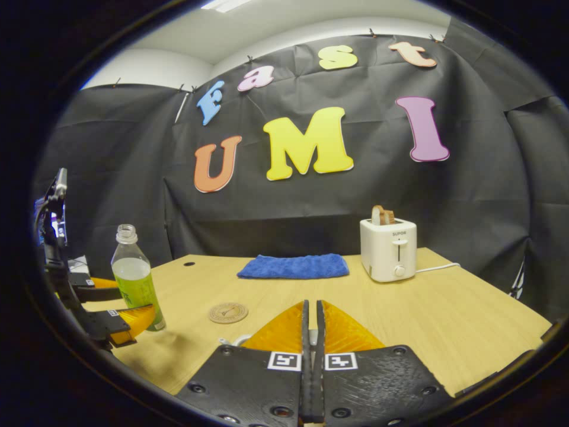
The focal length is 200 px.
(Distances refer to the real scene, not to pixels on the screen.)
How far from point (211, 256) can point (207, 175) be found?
1.496ft

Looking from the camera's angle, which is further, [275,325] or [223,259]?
[223,259]

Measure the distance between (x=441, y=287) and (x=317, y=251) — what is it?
475 millimetres

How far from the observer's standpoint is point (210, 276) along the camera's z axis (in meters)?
0.588

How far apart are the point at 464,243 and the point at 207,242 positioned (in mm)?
1146

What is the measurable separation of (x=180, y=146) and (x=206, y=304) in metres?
1.067

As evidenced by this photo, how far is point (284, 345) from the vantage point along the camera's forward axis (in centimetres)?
7.9

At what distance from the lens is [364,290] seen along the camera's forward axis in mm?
392

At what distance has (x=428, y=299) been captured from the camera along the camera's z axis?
0.875 ft

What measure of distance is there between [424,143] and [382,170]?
0.203 m

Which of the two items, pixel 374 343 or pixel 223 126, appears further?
pixel 223 126

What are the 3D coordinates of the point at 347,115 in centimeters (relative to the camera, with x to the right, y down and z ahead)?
(22.7, -43.9, 61.9)

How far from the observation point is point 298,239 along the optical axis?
0.726 m

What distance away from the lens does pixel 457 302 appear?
0.689 ft

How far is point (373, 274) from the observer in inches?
16.67

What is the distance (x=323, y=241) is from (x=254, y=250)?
30.8 centimetres

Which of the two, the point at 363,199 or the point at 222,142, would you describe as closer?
the point at 363,199

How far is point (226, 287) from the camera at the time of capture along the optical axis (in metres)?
0.491

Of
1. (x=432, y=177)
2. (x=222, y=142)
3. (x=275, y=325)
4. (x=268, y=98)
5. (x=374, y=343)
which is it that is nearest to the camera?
(x=374, y=343)

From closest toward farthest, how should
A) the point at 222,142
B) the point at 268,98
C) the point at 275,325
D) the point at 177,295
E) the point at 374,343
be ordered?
the point at 374,343
the point at 275,325
the point at 177,295
the point at 268,98
the point at 222,142

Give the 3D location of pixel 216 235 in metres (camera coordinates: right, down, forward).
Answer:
(-0.338, 0.119, 0.877)

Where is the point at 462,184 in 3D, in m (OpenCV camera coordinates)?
(0.612, -0.125, 0.433)

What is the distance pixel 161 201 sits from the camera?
98.3 cm
